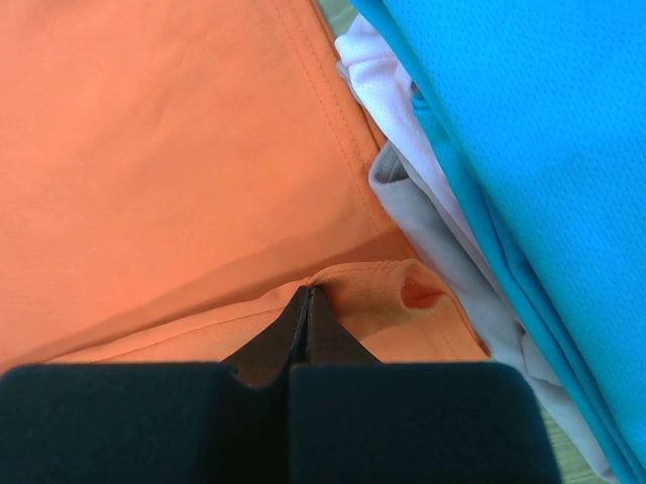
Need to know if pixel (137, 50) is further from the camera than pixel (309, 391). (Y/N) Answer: Y
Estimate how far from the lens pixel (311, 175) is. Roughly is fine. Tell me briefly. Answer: The distance between the lens and pixel (311, 175) is 184mm.
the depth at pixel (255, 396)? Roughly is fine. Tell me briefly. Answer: In this image, the depth of pixel (255, 396) is roughly 43mm.
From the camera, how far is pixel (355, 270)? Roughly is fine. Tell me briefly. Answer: In camera coordinates, pixel (355, 270) has a depth of 143mm.
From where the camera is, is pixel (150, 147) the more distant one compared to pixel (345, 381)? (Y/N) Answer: Y
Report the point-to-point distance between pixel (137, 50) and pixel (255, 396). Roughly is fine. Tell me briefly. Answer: A string stretched from pixel (137, 50) to pixel (255, 396) would measure 198mm.
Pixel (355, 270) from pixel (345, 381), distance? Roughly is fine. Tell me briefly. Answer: Pixel (355, 270) and pixel (345, 381) sit about 111mm from each other.
